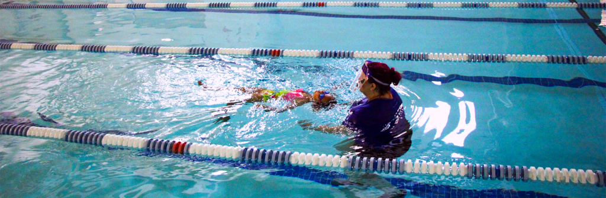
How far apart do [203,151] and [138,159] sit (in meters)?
0.43

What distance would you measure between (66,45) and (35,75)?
944 millimetres

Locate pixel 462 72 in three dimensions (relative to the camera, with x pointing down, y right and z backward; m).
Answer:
(-0.25, 1.55, -3.98)

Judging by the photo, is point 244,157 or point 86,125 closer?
point 244,157

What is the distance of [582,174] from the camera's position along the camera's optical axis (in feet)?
7.30

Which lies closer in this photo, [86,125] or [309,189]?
[309,189]

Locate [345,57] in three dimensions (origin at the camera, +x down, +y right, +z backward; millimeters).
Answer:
(-454, 457, -4406)

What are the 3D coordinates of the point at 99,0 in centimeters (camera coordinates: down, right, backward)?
(-184, -380, -761)

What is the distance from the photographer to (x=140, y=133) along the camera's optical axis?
118 inches

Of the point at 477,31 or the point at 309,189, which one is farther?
the point at 477,31

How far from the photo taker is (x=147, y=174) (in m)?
2.48

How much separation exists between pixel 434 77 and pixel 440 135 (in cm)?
114

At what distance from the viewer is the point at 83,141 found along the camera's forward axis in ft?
9.33

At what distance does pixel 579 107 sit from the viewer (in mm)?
3225

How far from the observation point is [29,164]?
2602 millimetres

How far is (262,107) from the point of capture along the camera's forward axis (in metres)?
3.25

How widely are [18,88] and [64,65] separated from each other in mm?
644

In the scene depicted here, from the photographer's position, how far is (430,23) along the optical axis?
555cm

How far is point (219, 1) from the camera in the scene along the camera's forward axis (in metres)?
7.18

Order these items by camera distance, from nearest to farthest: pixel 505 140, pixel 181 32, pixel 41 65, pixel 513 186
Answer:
1. pixel 513 186
2. pixel 505 140
3. pixel 41 65
4. pixel 181 32

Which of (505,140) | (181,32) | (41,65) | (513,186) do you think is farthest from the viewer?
(181,32)

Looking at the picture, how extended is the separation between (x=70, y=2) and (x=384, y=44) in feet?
19.6

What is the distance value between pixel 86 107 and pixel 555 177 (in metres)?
3.40
